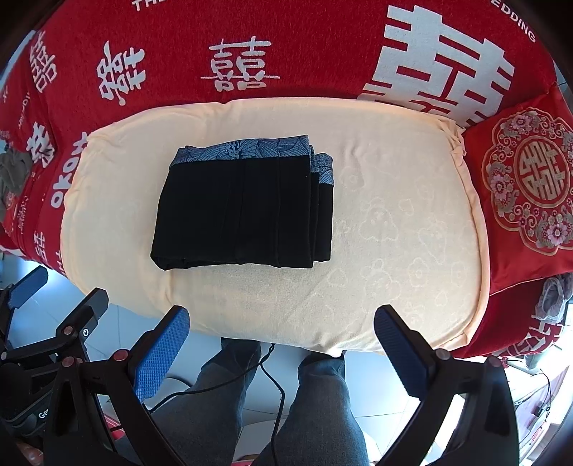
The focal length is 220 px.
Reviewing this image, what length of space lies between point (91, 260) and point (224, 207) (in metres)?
0.419

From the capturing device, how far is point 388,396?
0.701m

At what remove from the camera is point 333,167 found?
36.5cm

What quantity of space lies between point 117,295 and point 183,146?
367mm

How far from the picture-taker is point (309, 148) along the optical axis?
0.286 meters

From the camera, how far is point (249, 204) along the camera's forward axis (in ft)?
0.959

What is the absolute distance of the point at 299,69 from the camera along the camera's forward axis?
0.333m

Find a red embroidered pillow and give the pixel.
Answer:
(526, 186)

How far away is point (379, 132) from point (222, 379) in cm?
63.1

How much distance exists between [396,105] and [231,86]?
0.367 metres

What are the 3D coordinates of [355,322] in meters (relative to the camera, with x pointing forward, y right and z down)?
(0.320, 0.116, 0.124)

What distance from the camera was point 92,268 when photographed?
0.401 metres

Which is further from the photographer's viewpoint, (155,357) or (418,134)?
(418,134)

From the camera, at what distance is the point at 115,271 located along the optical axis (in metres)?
0.391

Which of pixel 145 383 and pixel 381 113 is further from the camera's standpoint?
pixel 381 113

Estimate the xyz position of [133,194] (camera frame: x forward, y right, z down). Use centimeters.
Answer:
(40.8, -33.3, -11.1)

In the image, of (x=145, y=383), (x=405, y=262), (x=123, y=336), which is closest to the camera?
(x=145, y=383)

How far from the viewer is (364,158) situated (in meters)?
0.361
